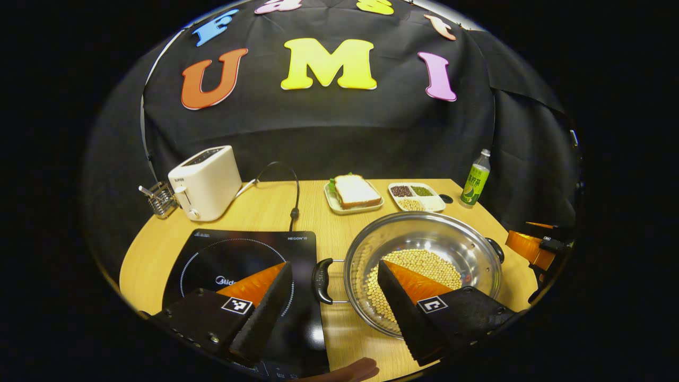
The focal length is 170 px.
Guess how far the point at [228, 107] is from the lens.
451 mm

distance camera the point at [315, 113]
541 mm

Which of these is closer to the viewer: the point at [249, 296] or the point at [218, 127]?
the point at [249, 296]

what is distance between the point at [381, 90] and the point at [359, 219]
519 mm

Estimate the real-world distance between the point at [249, 296] and the point at [218, 127].
669 mm

From the camera, how far is the point at [381, 90]?
499 mm

